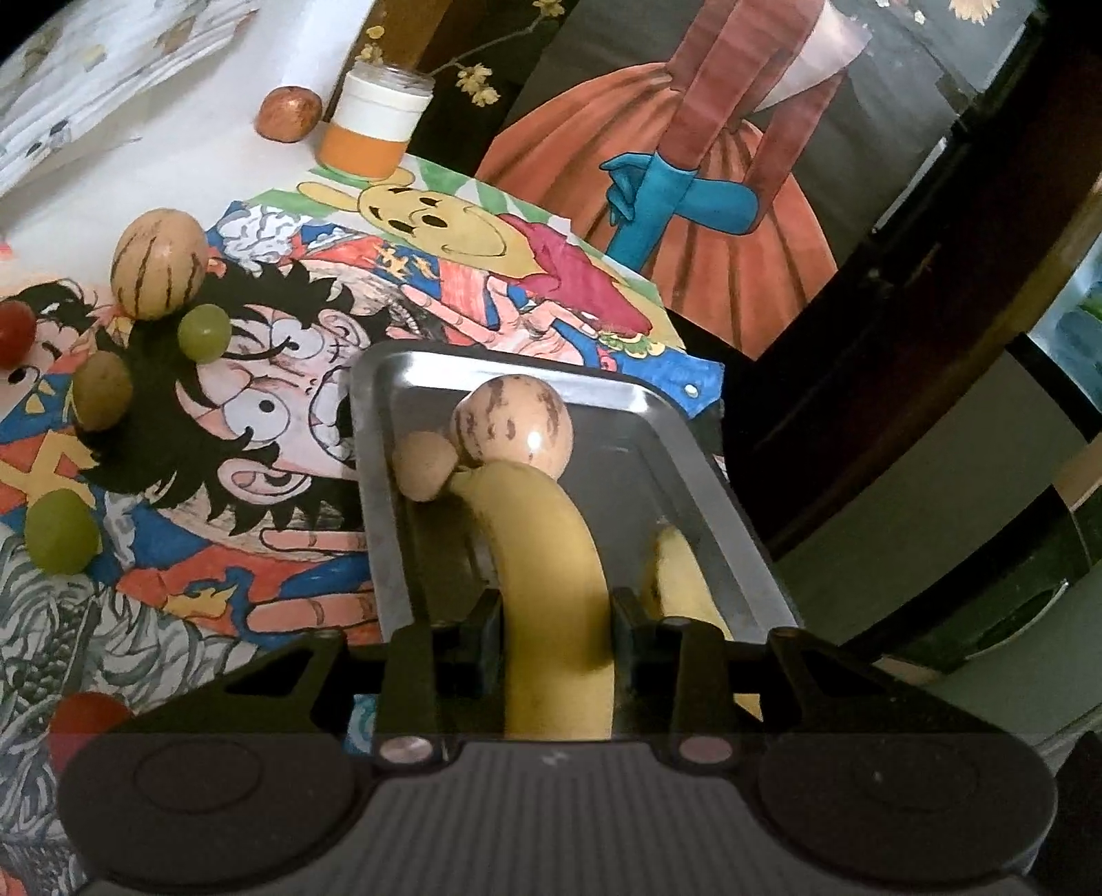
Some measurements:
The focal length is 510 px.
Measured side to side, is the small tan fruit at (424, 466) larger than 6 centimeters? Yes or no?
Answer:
no
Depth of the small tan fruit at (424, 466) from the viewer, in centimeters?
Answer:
19.0 centimeters
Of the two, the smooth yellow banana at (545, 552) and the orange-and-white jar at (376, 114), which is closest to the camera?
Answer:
the smooth yellow banana
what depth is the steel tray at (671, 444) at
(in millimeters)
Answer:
309 millimeters
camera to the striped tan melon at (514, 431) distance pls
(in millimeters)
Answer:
189 millimeters
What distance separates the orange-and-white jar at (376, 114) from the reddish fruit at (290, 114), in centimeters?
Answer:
10.6 centimeters
